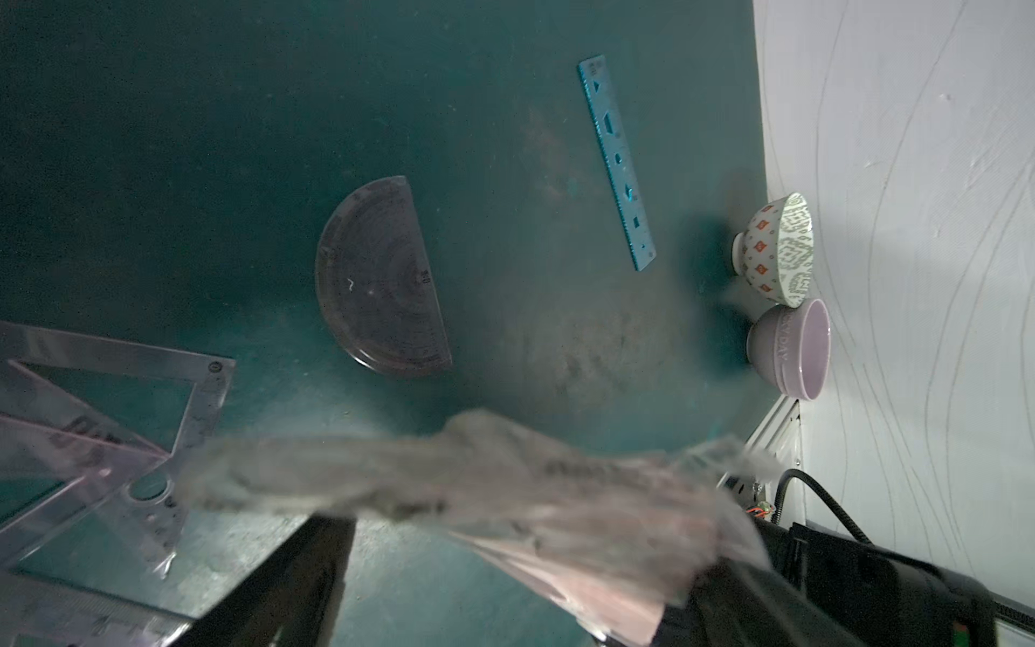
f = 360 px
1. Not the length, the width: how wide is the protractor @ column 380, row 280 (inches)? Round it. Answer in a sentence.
The protractor @ column 380, row 280 is approximately 2 inches in width.
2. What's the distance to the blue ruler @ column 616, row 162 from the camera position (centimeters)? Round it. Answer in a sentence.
The blue ruler @ column 616, row 162 is at a depth of 29 centimeters.
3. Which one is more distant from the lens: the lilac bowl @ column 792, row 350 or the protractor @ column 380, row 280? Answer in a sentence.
Measured from the camera, the farther of the lilac bowl @ column 792, row 350 and the protractor @ column 380, row 280 is the lilac bowl.
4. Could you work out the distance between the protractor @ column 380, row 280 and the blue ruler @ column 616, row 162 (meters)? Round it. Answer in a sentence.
The 3D distance between the protractor @ column 380, row 280 and the blue ruler @ column 616, row 162 comes to 0.21 meters.
